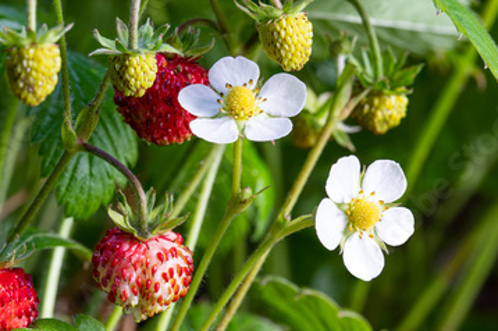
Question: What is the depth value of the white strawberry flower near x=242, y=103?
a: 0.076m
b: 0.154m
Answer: b

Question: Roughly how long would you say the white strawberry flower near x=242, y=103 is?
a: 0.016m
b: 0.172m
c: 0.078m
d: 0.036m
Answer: a

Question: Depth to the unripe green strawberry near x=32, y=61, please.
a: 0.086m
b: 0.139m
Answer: b

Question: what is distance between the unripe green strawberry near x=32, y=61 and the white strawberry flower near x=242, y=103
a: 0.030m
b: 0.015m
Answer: a

